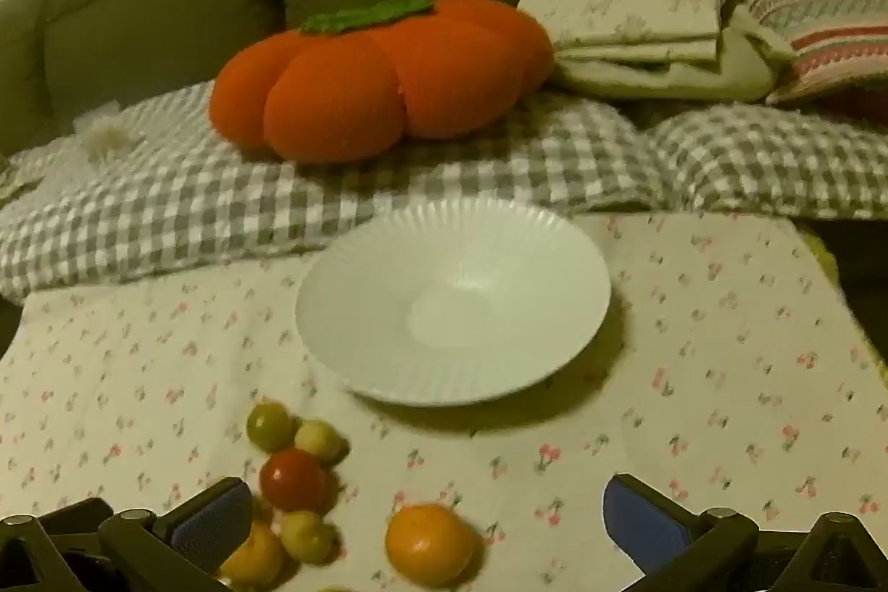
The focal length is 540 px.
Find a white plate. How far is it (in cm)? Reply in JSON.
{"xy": [450, 303], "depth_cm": 39.7}
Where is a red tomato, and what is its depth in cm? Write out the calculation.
Pixel: (293, 482)
Endpoints: (295, 448), (295, 510)
Size in pixels = 510 - 448 = 62 px
Actual size ≈ 3.4 cm
Distance = focal length * actual size / size in pixels = 540 * 3.4 / 62 = 29.6 cm
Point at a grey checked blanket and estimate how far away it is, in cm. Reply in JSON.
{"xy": [180, 201], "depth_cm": 48.6}
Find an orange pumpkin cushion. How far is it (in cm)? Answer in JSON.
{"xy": [333, 90], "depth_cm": 41.2}
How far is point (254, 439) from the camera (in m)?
0.321
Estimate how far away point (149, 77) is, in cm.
83.9
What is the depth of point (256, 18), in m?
0.802
